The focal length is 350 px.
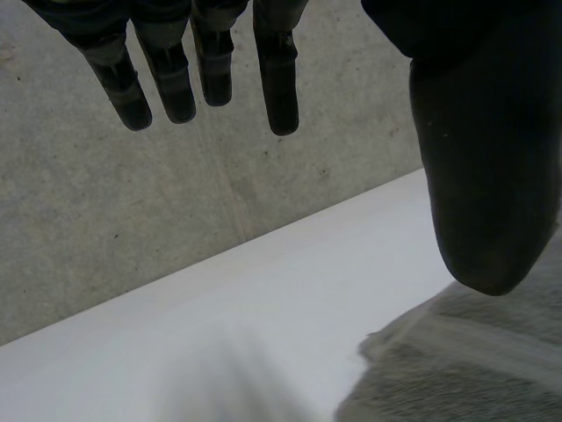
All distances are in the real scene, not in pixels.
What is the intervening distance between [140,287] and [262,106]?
0.404 metres

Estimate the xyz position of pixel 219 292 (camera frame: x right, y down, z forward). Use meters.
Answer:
(-0.088, 0.110, 0.484)

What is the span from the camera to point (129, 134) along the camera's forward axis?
1.901ft

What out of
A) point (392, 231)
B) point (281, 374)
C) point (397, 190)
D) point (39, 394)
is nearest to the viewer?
point (281, 374)

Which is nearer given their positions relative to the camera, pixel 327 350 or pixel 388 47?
pixel 327 350

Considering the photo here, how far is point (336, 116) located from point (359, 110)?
6.1 centimetres

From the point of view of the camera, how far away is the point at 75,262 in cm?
56.8

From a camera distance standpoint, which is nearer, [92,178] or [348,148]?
[92,178]

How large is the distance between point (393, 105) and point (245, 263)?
510 mm

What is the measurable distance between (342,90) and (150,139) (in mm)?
404

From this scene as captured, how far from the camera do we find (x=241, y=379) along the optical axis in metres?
0.294

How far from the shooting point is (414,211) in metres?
0.570

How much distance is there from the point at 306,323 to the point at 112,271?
1.314 feet

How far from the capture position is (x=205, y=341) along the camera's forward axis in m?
0.370

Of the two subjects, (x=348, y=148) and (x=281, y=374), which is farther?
(x=348, y=148)

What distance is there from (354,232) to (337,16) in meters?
0.466

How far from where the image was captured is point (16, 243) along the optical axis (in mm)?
533

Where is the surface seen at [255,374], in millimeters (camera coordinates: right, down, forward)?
(-22, 138, 294)

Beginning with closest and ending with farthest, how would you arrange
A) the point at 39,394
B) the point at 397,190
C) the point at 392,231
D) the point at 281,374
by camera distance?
the point at 281,374 → the point at 39,394 → the point at 392,231 → the point at 397,190

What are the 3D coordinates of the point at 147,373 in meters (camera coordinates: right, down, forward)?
(-0.136, 0.161, 0.345)

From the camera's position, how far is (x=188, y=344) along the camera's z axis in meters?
0.377

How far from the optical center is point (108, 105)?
1.842 feet

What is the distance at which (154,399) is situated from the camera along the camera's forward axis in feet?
0.995
